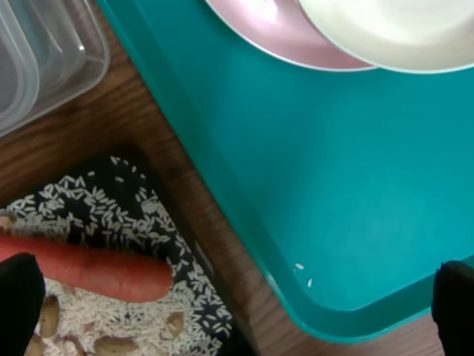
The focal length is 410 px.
Compared with the jaws, the carrot at pixel (127, 276) is off to the left.
The forward offset of the carrot at pixel (127, 276) from the gripper's fingertips along the gripper's axis is 4.4in.
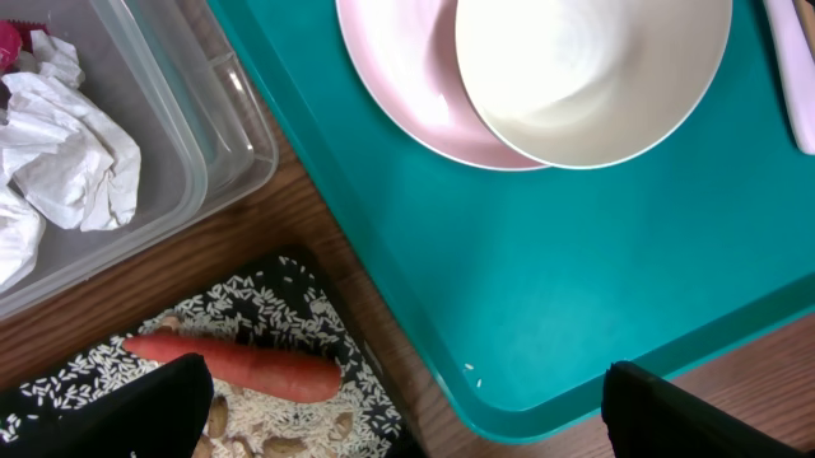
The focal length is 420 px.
Compared with the jaws, the carrot at pixel (298, 377) is off to the left.
The forward offset of the carrot at pixel (298, 377) from the gripper's fingertips along the gripper's axis is 4.4in.
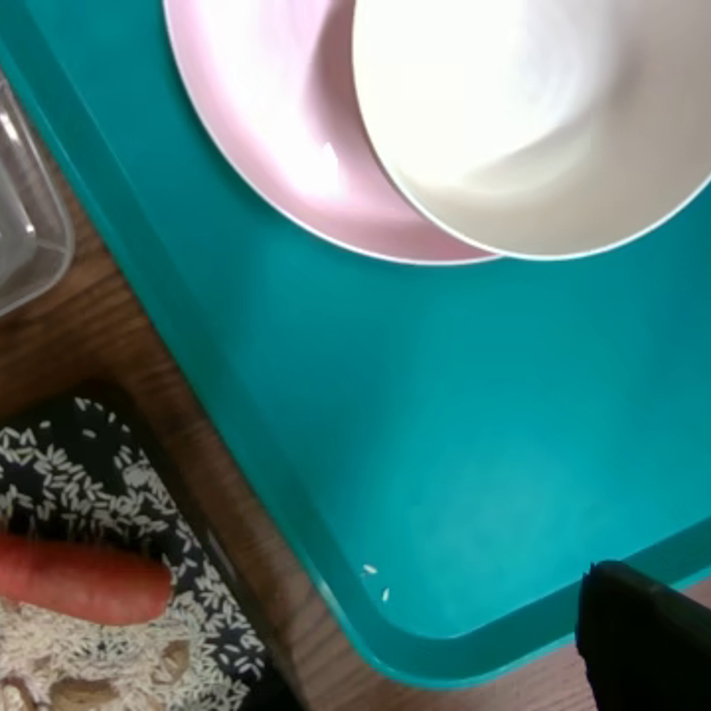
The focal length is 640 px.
Compared with the jaws, the carrot at pixel (97, 583) is off to the left.
The forward offset of the carrot at pixel (97, 583) from the gripper's fingertips along the gripper's axis is 4.4in.
